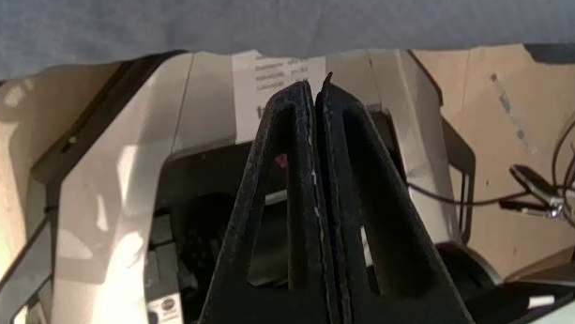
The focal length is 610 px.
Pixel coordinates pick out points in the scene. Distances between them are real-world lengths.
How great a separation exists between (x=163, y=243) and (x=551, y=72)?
2.721ft

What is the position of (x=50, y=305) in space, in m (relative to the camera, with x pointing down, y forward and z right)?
(0.134, 0.567, -0.222)

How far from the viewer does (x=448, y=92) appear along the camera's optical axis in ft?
3.361

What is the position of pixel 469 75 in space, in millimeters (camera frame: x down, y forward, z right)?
(-145, 1034, 304)

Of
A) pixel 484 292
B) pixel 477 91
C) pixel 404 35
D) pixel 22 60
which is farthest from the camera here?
pixel 477 91

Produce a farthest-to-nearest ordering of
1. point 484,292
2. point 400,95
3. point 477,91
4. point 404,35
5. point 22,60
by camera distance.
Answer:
point 477,91
point 400,95
point 484,292
point 404,35
point 22,60

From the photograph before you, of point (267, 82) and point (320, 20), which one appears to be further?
point (267, 82)

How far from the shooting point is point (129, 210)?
1.818 ft

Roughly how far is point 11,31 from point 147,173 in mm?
366

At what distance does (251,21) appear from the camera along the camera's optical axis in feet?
0.765

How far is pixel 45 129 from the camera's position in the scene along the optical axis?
728 millimetres

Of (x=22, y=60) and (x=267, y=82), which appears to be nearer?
(x=22, y=60)

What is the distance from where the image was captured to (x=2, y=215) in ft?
2.446

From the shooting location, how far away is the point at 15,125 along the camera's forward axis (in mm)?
708

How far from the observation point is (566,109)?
119.0cm

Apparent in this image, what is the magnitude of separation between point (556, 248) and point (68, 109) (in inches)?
41.55

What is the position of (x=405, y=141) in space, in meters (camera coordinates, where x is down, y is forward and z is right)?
(-0.024, 0.700, 0.133)

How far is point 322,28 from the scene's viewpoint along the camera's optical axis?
0.255m

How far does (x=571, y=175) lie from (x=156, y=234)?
96.6cm

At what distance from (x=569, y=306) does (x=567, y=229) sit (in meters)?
0.962

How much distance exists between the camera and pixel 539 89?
1.134m

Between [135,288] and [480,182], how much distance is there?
29.91 inches
